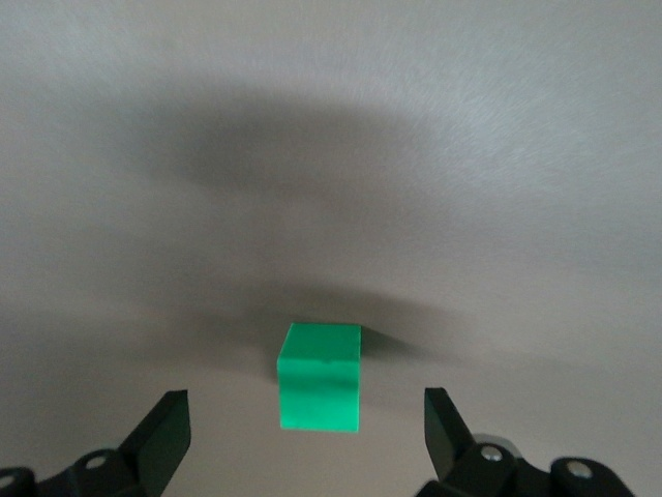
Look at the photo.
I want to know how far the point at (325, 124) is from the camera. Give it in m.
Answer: about 0.168 metres
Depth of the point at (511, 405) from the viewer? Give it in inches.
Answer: about 7.8 inches
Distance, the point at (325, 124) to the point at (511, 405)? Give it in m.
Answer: about 0.162 metres
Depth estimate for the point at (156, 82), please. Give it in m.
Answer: about 0.169 metres
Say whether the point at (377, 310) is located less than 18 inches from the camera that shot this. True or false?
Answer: true
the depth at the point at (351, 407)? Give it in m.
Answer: about 0.165 metres
